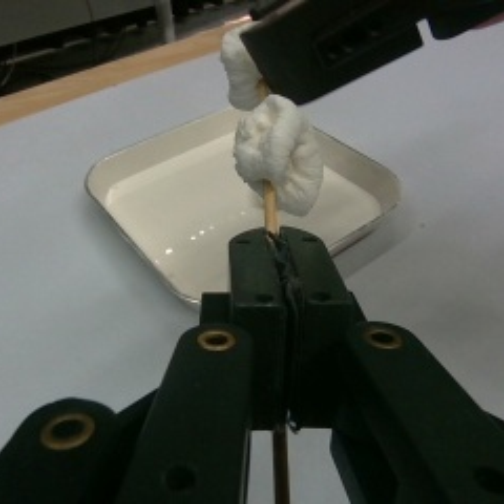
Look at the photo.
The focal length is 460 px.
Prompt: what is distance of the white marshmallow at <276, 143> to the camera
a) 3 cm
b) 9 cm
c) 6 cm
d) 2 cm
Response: b) 9 cm

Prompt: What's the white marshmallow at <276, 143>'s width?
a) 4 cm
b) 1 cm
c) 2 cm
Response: c) 2 cm

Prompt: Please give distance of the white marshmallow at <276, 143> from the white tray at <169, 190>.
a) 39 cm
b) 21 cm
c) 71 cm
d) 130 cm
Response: b) 21 cm

